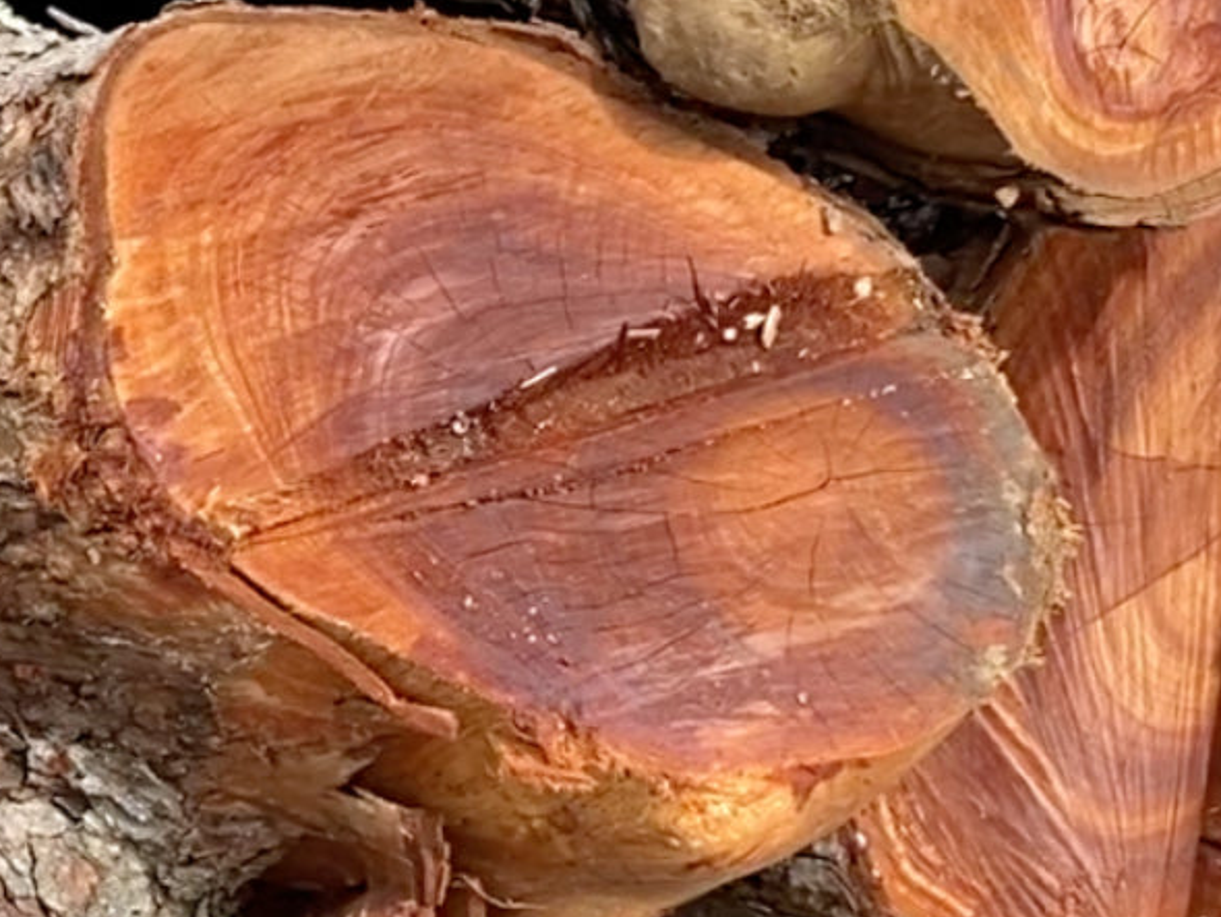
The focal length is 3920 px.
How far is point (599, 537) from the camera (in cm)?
174.9
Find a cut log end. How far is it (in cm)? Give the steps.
Position in the image: (559, 444)
Edges: (118, 63), (924, 750)
Size in the image = √((924 - 118)² + (750 - 63)²) = 1059 px
True size ≈ 47.3 cm
Distance from the camera = focal length · true size / size in the image = 3920 · 47.3 / 1059 = 175.1 cm
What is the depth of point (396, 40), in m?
1.795
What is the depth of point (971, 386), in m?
1.836
